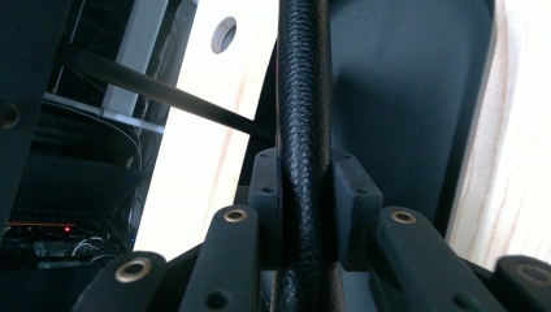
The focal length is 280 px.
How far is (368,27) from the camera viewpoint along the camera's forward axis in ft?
0.727

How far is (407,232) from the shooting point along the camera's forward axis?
0.067m

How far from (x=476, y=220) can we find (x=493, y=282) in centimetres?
11.7

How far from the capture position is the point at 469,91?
0.170 meters

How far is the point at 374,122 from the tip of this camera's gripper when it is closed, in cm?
11.6

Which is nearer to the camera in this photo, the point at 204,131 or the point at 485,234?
the point at 485,234

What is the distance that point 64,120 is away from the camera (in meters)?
1.430

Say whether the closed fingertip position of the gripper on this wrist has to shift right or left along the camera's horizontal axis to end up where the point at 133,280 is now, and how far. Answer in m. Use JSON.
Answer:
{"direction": "left", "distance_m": 0.038}

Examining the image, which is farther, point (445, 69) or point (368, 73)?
point (368, 73)

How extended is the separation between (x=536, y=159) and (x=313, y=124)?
0.133m

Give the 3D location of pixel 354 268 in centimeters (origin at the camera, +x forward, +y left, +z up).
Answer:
(8.1, -2.3, -3.3)

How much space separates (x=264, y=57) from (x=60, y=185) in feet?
5.273

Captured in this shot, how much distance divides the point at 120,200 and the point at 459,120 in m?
1.850

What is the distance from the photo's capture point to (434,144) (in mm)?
177

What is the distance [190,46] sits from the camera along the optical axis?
40.4cm

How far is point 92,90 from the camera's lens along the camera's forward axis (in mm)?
1418

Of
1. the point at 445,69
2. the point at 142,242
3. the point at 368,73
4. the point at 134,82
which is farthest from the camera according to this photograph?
the point at 142,242

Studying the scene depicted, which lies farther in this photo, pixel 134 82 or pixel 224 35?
pixel 224 35

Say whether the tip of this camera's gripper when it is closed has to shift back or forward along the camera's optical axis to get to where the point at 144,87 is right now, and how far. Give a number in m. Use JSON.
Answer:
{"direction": "forward", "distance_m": 0.042}

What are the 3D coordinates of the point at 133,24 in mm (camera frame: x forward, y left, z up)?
(1333, 679, 630)

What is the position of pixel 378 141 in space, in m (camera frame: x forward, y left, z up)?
(0.201, -0.073, 0.011)

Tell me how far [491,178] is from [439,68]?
0.076 m

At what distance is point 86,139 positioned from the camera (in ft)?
5.036

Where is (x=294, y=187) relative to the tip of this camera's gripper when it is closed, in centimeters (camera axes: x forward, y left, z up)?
(-2.0, 0.3, -0.3)

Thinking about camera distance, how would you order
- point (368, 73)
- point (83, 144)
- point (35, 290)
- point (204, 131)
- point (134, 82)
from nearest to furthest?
point (134, 82) < point (368, 73) < point (204, 131) < point (35, 290) < point (83, 144)

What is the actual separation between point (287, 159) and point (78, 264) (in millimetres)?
1794

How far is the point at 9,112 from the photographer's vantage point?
0.369 feet
